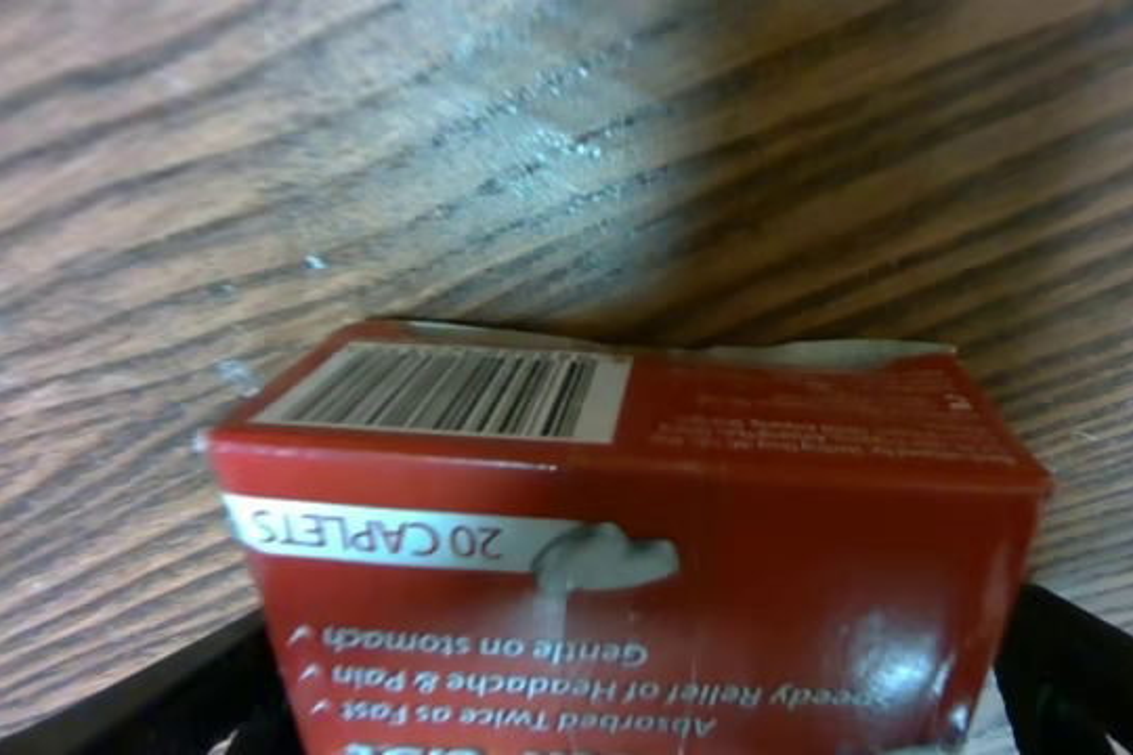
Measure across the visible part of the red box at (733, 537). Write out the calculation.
Real span ≈ 7.0 cm
Endpoints: (240, 537), (1031, 537)
Apparent span = 1031 − 240 = 791 px
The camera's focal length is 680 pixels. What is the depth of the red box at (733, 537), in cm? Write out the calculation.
Distance from the camera = focal length × real span / apparent span = 680 × 7.0 / 791 = 6.0 cm
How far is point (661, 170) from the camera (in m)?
0.07
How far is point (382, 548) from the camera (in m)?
0.06
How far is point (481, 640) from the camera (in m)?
0.06
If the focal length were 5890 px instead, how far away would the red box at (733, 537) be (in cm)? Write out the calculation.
Distance from the camera = focal length × real span / apparent span = 5890 × 7.0 / 791 = 52.1 cm
